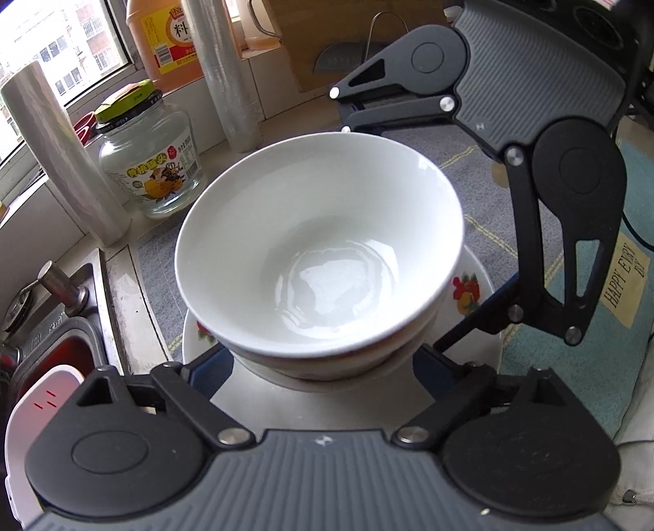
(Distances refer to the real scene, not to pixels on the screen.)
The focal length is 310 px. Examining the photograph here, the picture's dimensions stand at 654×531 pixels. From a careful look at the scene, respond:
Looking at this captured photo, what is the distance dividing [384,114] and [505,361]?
0.17 meters

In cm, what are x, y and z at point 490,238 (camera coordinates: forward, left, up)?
(22.9, -14.1, 3.0)

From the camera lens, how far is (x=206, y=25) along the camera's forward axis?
0.754ft

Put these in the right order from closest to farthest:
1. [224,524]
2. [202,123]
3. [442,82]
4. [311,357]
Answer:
[224,524] < [311,357] < [442,82] < [202,123]

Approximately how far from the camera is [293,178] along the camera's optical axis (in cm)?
13.9

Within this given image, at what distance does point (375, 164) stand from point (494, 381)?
102 millimetres

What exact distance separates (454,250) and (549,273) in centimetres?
17.6

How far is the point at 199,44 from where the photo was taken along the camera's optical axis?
0.25 metres

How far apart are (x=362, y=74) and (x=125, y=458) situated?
18.4 centimetres

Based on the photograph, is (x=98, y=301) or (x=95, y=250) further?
(x=95, y=250)

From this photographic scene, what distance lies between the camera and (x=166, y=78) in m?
0.30

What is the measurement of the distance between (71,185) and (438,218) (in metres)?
0.35

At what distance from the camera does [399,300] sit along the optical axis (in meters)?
0.13

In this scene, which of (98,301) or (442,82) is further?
(98,301)

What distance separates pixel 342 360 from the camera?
8.3 centimetres

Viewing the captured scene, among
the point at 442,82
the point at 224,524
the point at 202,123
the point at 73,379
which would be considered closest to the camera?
the point at 224,524

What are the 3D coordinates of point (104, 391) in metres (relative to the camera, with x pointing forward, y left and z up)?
(0.073, 0.069, -0.037)

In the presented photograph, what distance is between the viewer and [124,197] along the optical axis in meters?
0.34

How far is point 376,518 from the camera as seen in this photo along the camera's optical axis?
0.119 feet

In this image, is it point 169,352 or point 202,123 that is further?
point 202,123

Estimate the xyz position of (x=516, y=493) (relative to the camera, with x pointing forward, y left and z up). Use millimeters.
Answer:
(35, -34, -39)

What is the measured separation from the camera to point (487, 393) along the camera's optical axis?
0.09 m

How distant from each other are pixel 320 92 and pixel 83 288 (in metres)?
0.46
